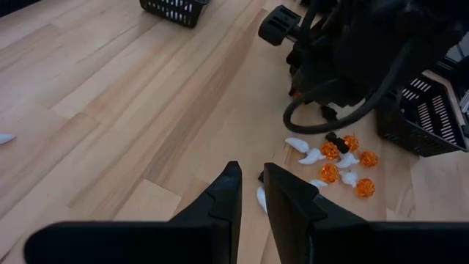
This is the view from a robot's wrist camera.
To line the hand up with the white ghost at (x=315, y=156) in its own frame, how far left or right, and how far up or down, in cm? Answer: right 8.9 and down 7.3
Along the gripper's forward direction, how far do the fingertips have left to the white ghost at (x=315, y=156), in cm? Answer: 17.4
